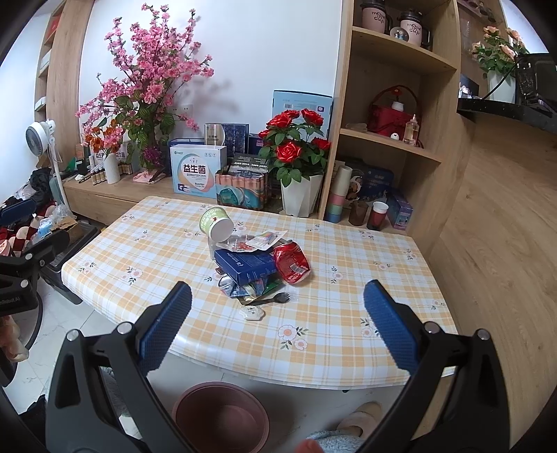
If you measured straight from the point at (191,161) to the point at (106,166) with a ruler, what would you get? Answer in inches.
27.7 inches

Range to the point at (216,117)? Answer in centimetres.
The point at (216,117) sits about 103.9 centimetres away.

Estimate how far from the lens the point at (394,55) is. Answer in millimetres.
Somewhere near 557 millimetres.

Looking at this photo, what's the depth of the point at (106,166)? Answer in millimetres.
Close to 993 millimetres.

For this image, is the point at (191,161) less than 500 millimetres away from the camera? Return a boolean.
False

